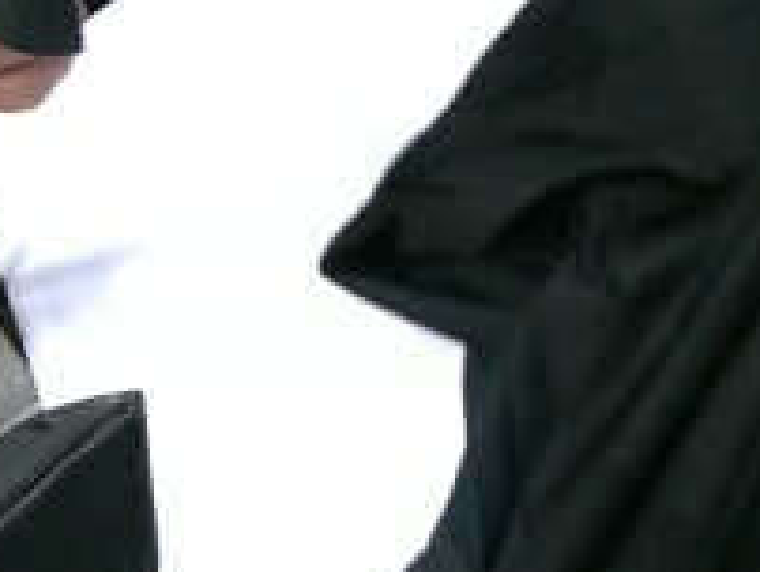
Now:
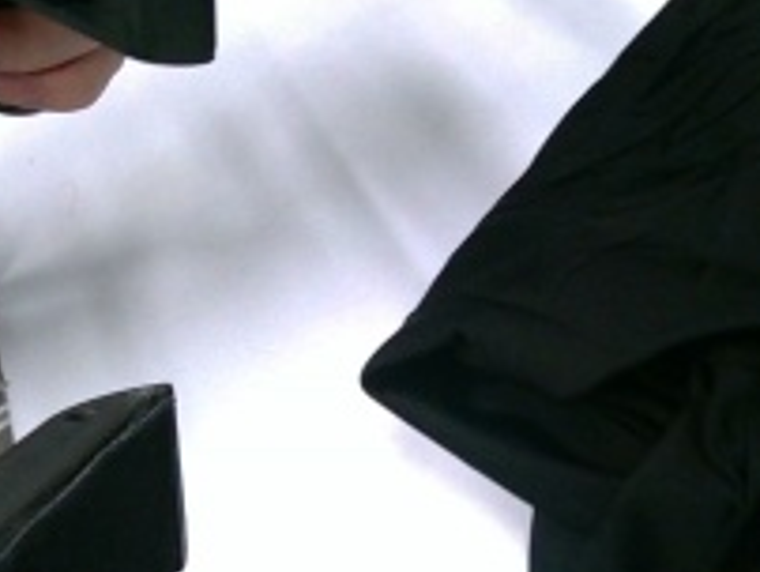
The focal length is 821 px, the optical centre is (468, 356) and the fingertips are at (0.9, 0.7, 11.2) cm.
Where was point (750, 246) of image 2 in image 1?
[616, 126]
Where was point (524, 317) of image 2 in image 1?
[443, 197]
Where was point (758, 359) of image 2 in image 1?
[618, 197]
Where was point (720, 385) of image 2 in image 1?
[591, 222]
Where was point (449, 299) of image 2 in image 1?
[385, 195]
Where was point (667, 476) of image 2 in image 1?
[558, 295]
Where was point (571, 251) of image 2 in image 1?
[481, 148]
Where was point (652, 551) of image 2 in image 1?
[550, 351]
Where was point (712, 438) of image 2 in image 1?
[589, 262]
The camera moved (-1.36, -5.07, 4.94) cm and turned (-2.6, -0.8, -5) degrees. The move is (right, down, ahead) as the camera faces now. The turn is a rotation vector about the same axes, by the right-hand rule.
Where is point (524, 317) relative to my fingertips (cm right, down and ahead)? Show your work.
Match in image 1: (443, 197)
Lens distortion: small
Corrected for the turn = (443, 197) rotated by (2.6, 0.8, 5) degrees = (470, 157)
Parallax in y = 157 - 317 = -160 px
Pixels from centre = 157 - 356 = -199 px
Depth = (focal length · move down - pixels from centre · move ahead) / parallax = (821 · (-5.07) - (-199) · 4.94) / (-160) = (-4162.47 - (-983.06)) / (-160) = -3179.41 / (-160) = 19.9 cm
Right of the camera = (x - centre x) · depth / focal length = (524 - 468) · 19.9 / 821 = 1.4 cm
Down from the camera = (y - centre y) · depth / focal length = (317 - 356) · 19.9 / 821 = -0.9 cm
Offset = (right, down, depth) - fingertips = (1.4, -0.9, 19.9) - (0.9, 0.7, 11.2) = (0.5, -1.6, 8.7) cm
If I closed now, would that point be between the fingertips? no
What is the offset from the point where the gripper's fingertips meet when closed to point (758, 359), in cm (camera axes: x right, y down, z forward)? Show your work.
Match in image 1: (618, 197)
Lens distortion: small
Corrected for the turn = (618, 197) rotated by (2.6, 0.8, 5) degrees = (646, 172)
Parallax in y = 172 - 359 = -187 px
Pixels from centre = 172 - 356 = -184 px
Depth = (focal length · move down - pixels from centre · move ahead) / parallax = (821 · (-5.07) - (-184) · 4.94) / (-187) = (-4162.47 - (-908.96)) / (-187) = -3253.51 / (-187) = 17.4 cm
Right of the camera = (x - centre x) · depth / focal length = (758 - 468) · 17.4 / 821 = 6.1 cm
Down from the camera = (y - centre y) · depth / focal length = (359 - 356) · 17.4 / 821 = 0.1 cm
Offset = (right, down, depth) - fingertips = (6.1, 0.1, 17.4) - (0.9, 0.7, 11.2) = (5.2, -0.6, 6.2) cm
If I closed now, would that point be between the fingertips? no
